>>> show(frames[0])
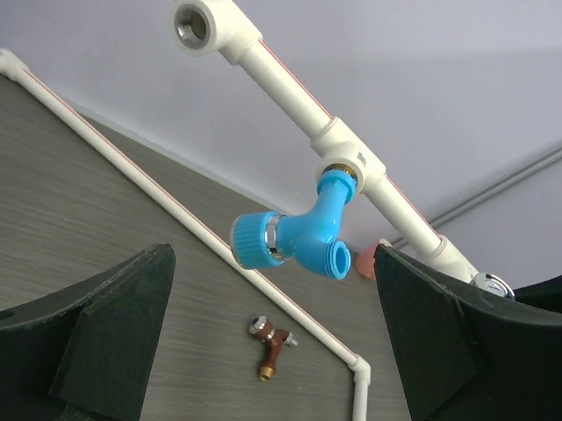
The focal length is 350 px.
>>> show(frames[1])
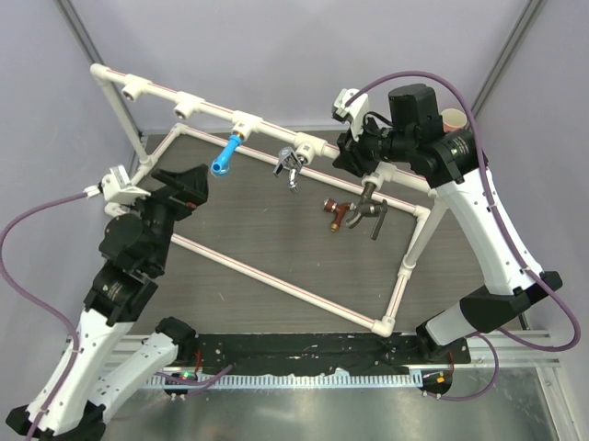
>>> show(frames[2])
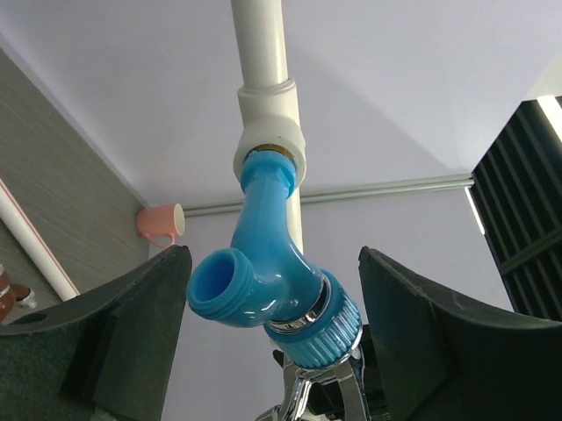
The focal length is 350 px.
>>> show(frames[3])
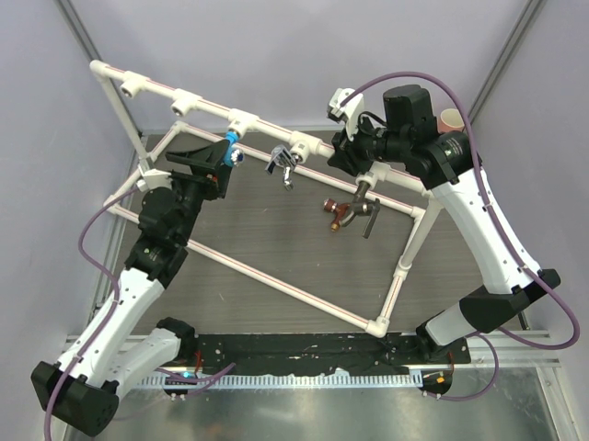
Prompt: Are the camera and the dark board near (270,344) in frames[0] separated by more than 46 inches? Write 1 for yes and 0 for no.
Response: 0

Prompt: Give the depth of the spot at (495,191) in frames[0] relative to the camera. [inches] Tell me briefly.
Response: Roughly 35.4 inches.

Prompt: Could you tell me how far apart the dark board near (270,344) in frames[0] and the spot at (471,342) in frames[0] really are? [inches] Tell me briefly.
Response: Best guess: 22.1 inches.

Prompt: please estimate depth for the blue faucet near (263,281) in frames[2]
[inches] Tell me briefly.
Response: Somewhere near 4.3 inches.

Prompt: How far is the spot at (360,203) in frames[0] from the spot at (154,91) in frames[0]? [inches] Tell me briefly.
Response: Around 22.4 inches.

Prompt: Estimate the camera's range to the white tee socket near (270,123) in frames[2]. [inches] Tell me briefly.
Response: Looks like 7.2 inches.

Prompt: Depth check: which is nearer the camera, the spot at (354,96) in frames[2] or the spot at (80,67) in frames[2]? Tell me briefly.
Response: Should be the spot at (80,67) in frames[2].

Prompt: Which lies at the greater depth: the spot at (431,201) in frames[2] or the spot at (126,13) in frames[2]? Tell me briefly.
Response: Probably the spot at (431,201) in frames[2].

